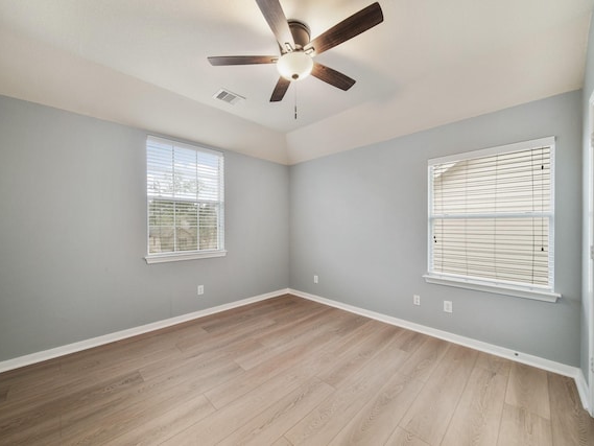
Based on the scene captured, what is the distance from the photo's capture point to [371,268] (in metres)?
3.43

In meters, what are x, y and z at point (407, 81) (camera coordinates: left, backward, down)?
(-1.12, -2.47, -1.43)

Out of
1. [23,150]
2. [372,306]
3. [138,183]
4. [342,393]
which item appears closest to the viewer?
[342,393]

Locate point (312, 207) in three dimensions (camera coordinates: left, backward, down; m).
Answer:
(-0.27, -4.22, -0.27)

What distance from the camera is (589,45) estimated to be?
1777 mm

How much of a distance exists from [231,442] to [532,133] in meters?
3.48

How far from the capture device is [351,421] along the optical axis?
5.35ft

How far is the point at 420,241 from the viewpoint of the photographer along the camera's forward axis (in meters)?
2.98

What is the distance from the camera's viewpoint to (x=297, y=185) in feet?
14.7

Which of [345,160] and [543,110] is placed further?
[345,160]

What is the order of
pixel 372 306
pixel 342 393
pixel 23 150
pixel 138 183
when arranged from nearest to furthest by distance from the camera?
pixel 342 393 → pixel 23 150 → pixel 138 183 → pixel 372 306

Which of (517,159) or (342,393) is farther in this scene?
(517,159)

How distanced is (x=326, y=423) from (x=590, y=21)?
329 cm

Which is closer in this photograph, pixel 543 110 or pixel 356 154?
pixel 543 110

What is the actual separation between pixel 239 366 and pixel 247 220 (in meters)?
2.26

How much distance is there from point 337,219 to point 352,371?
2.17m

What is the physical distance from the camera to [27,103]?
7.40ft

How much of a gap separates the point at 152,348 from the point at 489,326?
3.50 m

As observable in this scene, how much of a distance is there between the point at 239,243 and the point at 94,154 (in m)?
2.12

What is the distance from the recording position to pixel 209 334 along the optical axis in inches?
113

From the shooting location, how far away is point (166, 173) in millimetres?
3146

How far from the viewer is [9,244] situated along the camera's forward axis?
2175 millimetres

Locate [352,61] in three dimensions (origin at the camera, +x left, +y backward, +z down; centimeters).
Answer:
(-49, -217, -145)
